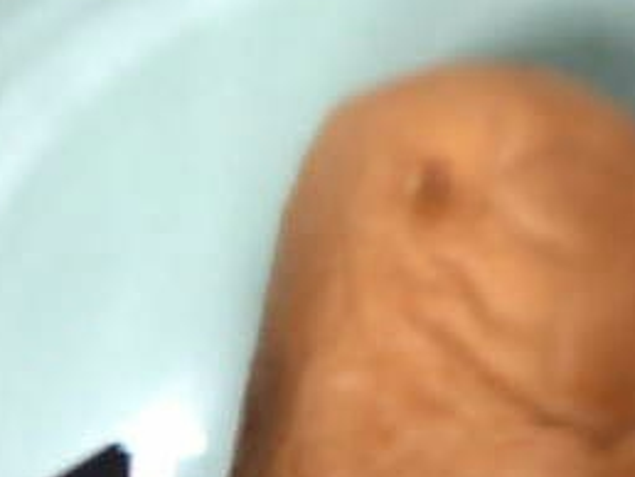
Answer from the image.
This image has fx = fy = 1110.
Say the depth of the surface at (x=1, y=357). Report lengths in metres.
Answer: Around 0.156 m.
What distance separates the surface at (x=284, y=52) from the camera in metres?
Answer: 0.148 m from the camera.
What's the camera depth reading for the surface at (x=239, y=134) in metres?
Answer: Roughly 0.150 m from the viewpoint.
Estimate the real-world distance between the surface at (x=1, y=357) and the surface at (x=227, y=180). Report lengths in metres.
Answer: Somewhere around 0.039 m.
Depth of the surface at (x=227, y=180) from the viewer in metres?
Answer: About 0.151 m.
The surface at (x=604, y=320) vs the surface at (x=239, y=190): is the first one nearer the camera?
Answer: yes
